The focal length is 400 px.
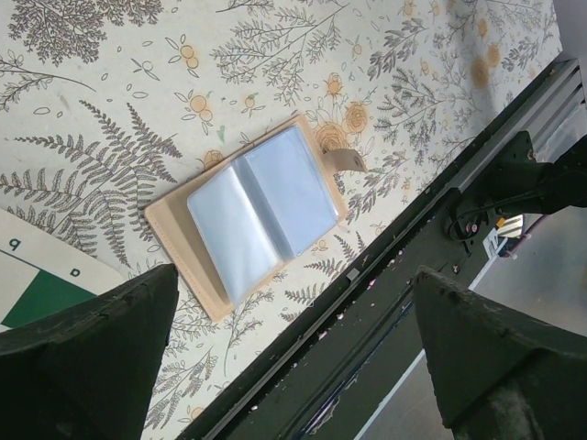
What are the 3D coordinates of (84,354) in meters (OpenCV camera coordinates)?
(-0.045, 0.029, 0.085)

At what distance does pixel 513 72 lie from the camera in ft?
1.737

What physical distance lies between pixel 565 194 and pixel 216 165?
36.9cm

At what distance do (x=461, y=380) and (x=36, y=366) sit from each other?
0.320 feet

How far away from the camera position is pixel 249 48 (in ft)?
1.017

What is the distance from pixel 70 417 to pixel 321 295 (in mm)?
298

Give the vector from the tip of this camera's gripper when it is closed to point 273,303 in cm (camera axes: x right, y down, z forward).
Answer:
(-1.6, 5.1, 18.8)

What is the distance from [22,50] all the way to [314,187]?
0.220 m

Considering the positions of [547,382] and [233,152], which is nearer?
[547,382]

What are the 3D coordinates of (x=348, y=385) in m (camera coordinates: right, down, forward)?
(0.055, 0.164, 0.386)

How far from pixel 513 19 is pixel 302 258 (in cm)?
45.2

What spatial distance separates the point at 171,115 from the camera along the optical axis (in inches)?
11.01

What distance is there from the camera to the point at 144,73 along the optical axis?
268mm

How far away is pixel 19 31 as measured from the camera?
9.01 inches

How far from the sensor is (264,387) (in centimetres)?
34.0

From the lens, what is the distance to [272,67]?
323 millimetres

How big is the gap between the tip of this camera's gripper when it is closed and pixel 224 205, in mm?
150

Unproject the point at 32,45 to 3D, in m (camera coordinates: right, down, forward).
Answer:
(-0.154, -0.103, 0.233)

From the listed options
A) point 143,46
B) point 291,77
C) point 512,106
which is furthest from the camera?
point 512,106

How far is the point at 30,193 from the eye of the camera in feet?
0.774

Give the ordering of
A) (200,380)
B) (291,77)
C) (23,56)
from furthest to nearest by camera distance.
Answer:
(291,77) → (200,380) → (23,56)

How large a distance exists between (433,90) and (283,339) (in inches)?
12.34

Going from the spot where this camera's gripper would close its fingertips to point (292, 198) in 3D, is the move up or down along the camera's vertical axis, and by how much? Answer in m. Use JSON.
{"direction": "up", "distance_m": 0.038}

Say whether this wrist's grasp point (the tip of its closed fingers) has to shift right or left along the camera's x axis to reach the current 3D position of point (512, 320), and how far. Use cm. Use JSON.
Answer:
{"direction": "right", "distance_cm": 5.1}

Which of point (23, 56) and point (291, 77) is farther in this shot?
point (291, 77)

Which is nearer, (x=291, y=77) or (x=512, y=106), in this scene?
(x=291, y=77)

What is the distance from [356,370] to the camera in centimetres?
39.1
